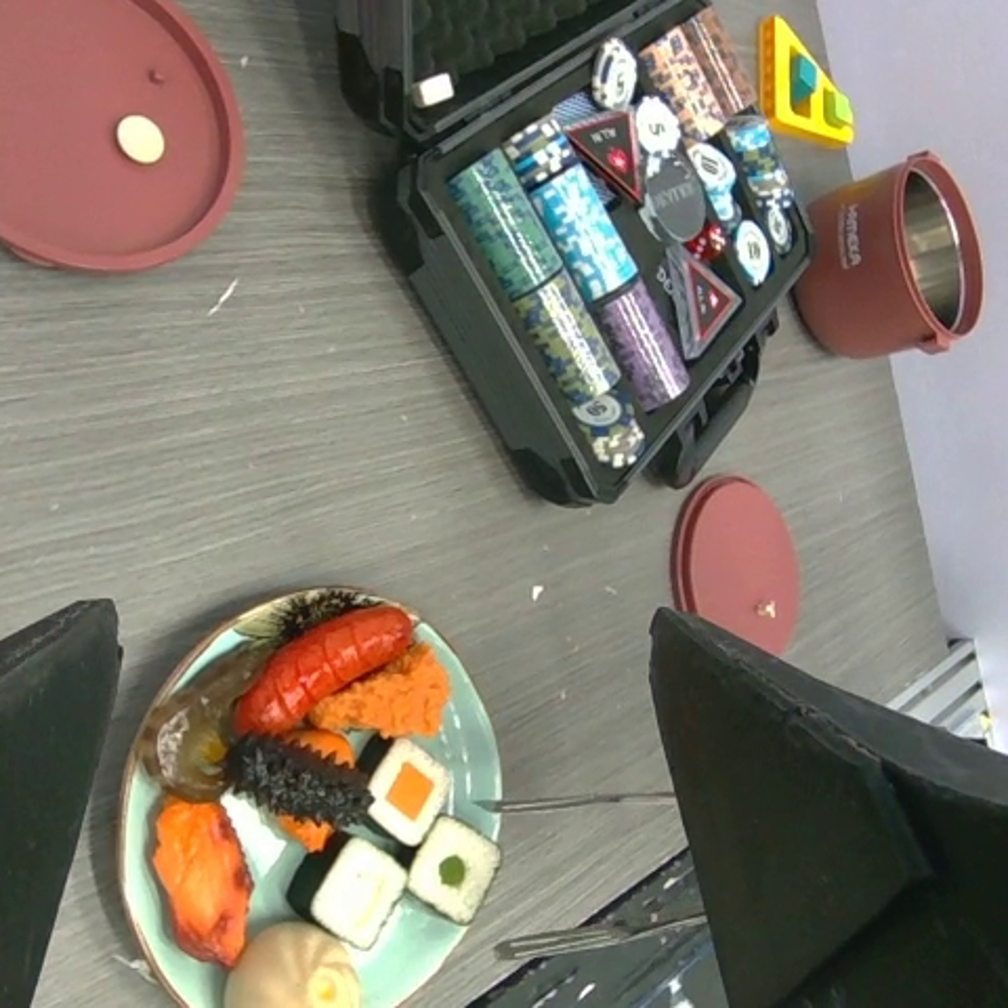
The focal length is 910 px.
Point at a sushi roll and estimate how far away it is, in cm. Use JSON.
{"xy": [454, 862], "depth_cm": 43.0}
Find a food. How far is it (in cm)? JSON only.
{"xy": [295, 971], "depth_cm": 36.5}
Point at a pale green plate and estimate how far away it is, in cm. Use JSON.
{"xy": [418, 939], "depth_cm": 43.0}
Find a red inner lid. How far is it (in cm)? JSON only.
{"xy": [22, 74], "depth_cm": 37.5}
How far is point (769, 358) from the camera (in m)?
0.708
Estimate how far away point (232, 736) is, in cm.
37.2
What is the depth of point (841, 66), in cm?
84.9
